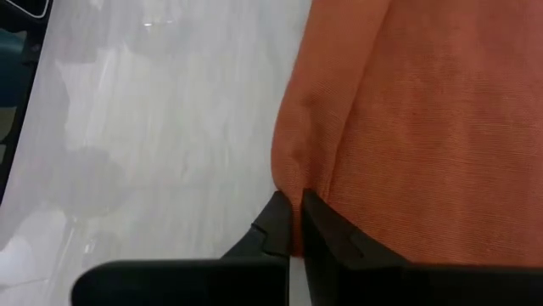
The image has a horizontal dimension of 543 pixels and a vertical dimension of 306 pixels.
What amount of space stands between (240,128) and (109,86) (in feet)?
0.239

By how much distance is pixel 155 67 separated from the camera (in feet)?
0.424

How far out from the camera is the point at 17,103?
0.474ft

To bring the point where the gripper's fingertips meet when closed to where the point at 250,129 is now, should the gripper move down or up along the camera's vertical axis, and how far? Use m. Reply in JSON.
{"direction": "up", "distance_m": 0.029}

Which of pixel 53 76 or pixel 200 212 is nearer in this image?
pixel 200 212

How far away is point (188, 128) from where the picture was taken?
4.66 inches

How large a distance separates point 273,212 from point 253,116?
0.044m

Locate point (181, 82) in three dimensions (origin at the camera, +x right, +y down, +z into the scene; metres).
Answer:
(-0.041, -0.032, 0.124)

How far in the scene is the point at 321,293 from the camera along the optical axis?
75mm

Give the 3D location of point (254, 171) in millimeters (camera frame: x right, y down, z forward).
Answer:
(-7, 6, 108)

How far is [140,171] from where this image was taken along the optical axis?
119 millimetres

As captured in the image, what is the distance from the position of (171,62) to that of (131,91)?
2.3 cm

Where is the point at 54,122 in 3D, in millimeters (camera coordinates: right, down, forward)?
(-108, -16, 135)

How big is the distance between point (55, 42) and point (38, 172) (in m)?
0.071

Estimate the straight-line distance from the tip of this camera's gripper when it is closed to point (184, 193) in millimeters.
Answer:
46

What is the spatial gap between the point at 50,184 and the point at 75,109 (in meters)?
0.037

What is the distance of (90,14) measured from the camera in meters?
0.146

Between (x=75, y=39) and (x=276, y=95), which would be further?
(x=75, y=39)

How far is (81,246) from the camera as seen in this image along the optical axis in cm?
11.7

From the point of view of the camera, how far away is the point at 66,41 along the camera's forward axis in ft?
0.479

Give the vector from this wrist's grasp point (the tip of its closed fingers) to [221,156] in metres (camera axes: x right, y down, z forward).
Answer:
(-0.031, -0.018, 0.003)

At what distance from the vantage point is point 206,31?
0.127 meters

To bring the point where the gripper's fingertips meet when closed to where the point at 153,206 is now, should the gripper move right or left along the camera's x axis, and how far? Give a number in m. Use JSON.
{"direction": "left", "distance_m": 0.059}

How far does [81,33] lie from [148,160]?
0.086 metres

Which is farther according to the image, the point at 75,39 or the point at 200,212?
the point at 75,39
